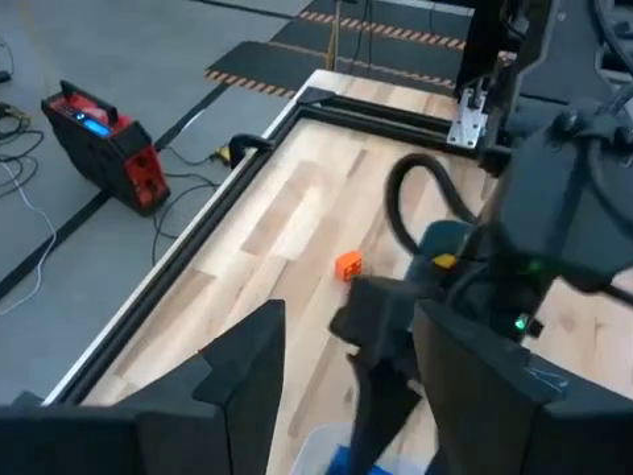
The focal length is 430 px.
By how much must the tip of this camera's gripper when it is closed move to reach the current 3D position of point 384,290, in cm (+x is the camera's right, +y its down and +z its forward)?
(2.6, 0.8, 11.4)

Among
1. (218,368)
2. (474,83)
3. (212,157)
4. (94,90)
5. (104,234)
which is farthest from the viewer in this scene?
(94,90)

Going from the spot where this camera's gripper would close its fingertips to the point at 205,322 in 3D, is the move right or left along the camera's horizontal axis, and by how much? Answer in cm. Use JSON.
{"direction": "left", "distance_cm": 15.4}

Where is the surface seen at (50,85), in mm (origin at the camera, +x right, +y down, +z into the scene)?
(-1613, -923, 2561)

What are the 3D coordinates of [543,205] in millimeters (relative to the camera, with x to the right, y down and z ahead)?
(96, -14, 180)

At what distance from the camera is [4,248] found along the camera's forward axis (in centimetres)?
172.8

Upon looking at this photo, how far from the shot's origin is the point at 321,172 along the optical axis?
2.429 ft

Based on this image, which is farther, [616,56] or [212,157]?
[212,157]

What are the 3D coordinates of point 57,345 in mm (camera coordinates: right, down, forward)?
(-898, 372, 1454)

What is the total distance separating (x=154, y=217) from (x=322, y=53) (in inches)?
62.49

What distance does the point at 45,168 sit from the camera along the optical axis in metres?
2.054

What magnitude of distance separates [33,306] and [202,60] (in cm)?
185.5

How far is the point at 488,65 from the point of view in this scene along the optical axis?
957 mm

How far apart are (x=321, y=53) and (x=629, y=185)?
9.205 feet

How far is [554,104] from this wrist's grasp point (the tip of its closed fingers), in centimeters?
23.4

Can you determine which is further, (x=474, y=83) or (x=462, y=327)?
(x=474, y=83)

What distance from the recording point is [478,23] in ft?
3.062

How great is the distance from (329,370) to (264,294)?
13.6 cm

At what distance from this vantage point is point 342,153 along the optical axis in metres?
0.772

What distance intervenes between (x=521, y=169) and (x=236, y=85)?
2555 mm

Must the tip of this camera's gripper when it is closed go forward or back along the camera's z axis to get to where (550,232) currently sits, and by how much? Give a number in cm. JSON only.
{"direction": "forward", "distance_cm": 6.7}

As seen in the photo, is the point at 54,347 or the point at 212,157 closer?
the point at 54,347

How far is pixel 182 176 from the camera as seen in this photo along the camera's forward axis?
2005 millimetres

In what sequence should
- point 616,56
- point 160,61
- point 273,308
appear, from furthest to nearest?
point 160,61 > point 616,56 > point 273,308

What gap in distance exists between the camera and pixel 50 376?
1382 millimetres

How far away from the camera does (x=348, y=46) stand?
2.691m

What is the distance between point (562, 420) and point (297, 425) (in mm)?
456
